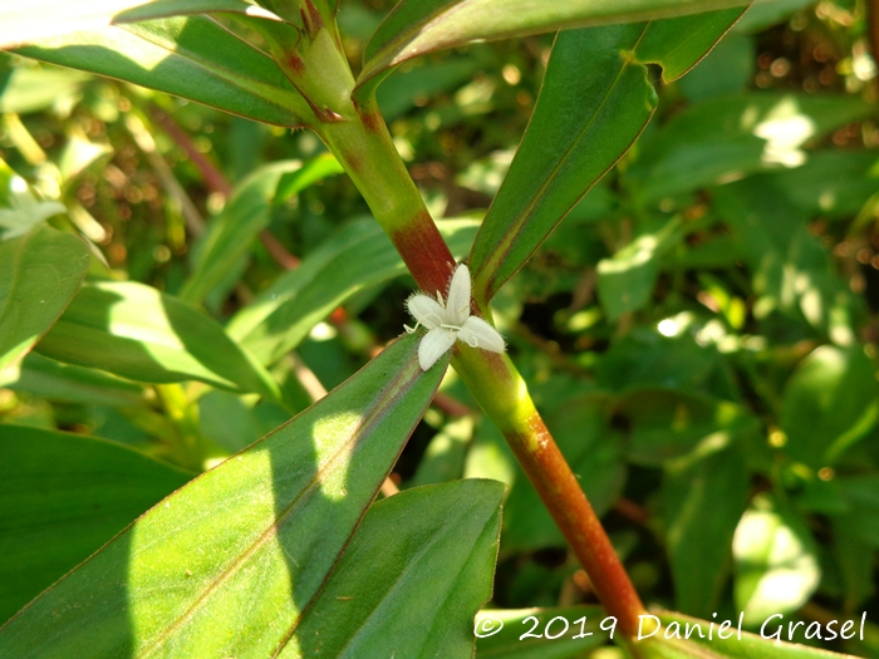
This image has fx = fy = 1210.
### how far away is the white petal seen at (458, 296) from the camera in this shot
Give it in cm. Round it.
The depth is 12 cm.

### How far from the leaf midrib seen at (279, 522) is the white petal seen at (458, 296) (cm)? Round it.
The distance is about 3 cm.

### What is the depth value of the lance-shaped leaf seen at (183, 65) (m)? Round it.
The lance-shaped leaf seen at (183, 65) sits about 0.12 m away.

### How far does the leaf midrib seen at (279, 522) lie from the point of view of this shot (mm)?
It's 113 mm away.

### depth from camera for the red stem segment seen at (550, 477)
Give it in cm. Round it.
13 cm or so.

